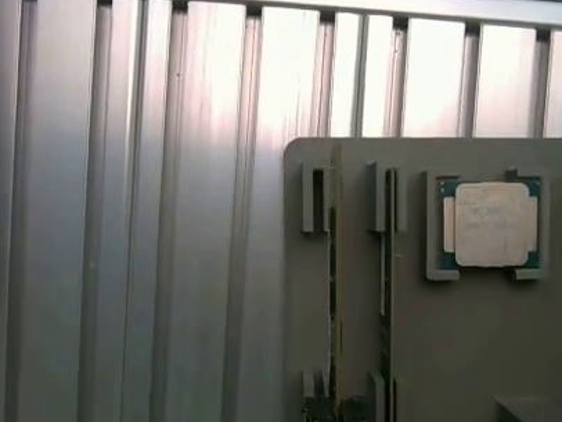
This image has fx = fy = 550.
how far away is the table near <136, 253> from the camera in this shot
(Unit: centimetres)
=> 29.8 centimetres
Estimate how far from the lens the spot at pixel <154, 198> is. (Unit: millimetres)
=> 298 millimetres
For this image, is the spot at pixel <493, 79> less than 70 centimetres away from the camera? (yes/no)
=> yes
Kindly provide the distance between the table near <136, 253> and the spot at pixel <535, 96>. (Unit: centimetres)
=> 23.6 centimetres
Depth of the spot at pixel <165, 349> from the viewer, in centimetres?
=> 29.6 centimetres
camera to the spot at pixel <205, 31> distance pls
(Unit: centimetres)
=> 30.1 centimetres
